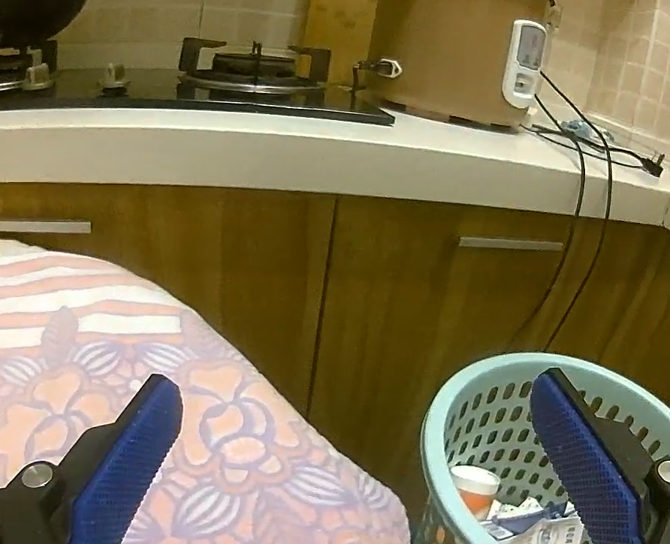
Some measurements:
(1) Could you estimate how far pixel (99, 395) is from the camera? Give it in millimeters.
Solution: About 228 millimeters
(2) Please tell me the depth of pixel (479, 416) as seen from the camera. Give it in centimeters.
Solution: About 41.5 centimeters
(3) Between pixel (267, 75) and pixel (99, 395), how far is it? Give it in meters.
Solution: About 0.501 meters
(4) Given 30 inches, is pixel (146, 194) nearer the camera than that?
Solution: Yes
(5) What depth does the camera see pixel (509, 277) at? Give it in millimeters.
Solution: About 508 millimeters
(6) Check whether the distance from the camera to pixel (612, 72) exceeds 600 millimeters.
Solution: Yes
